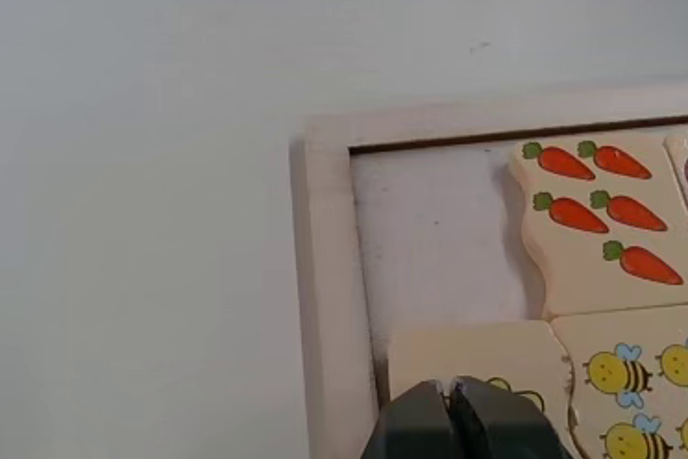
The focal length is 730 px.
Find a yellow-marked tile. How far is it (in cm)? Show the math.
Position in the image: (437, 352)
Edge pixels: (395, 337), (569, 394)
Size in the image = sqrt((569 - 395)^2 + (394 - 337)^2) = 183 px
True size: about 2.8 cm
Depth = focal length * true size / size in the image = 730 * 2.8 / 183 = 11.2 cm
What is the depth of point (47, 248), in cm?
12.9
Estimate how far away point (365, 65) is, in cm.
14.8
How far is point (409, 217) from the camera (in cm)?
13.0
